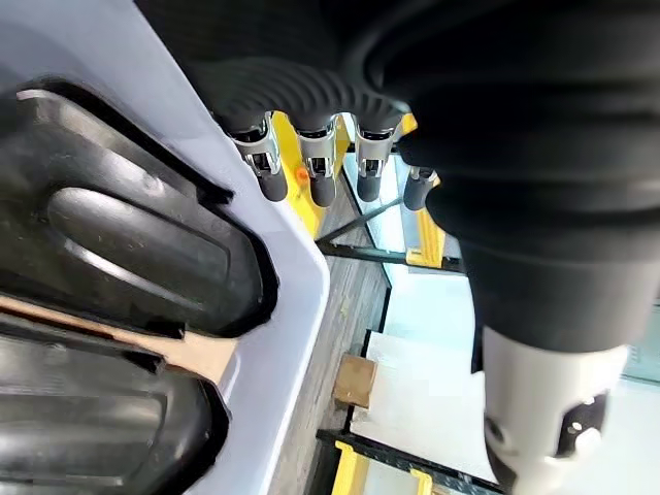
Operator: Estimate depth: pixel (177, 428). I need it in millimetres. A rough figure will do. Use a full sentence.
Robot: The distance from the camera to pixel (177, 428) comes out to 305mm.
Operator: Estimate depth: pixel (320, 317). I need it in millimetres. A rough figure will do. Tell me briefly.
Robot: The z-distance from the camera to pixel (320, 317) is 404mm.
Operator: How far away from the viewer does pixel (7, 377) sit, in millimetres? A rough figure will do. Tell me briefly.
Robot: Pixel (7, 377) is at a depth of 197mm.
Operator: I want the depth gap: how far behind pixel (10, 396) is pixel (194, 449), in millimetres? A rough figure will do. Tell me briefly.
Robot: The range offset of pixel (194, 449) beyond pixel (10, 396) is 117mm.
Operator: At what distance from the camera does pixel (286, 224) appear, in millimetres? A rough figure will do. Tell me briefly.
Robot: The range from the camera to pixel (286, 224) is 334mm.
Operator: depth from camera for pixel (29, 453)
I need it in millimetres. A rough figure will do. Tell me briefly.
Robot: Judging by eye, pixel (29, 453) is 209mm from the camera.
